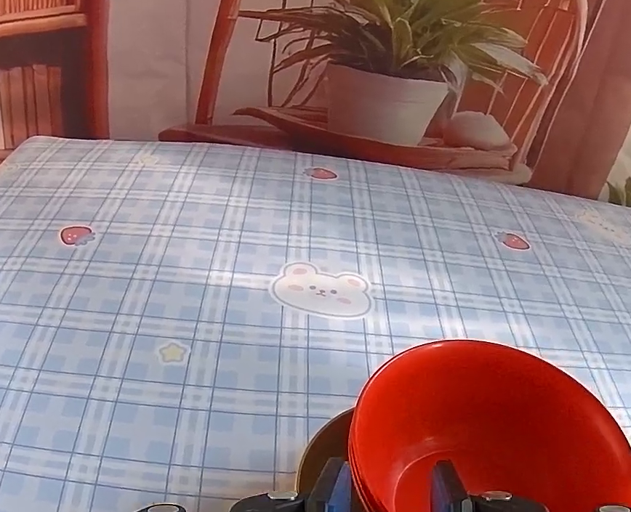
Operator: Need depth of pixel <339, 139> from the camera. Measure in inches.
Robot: 25.1 in.
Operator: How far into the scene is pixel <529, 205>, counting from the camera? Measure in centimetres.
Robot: 51.5 cm.
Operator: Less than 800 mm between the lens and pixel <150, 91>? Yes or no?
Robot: Yes.
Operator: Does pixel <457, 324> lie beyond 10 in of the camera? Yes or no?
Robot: Yes.
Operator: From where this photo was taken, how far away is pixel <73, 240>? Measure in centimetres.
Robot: 38.1 cm.
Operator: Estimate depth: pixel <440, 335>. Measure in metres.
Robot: 0.340 m.
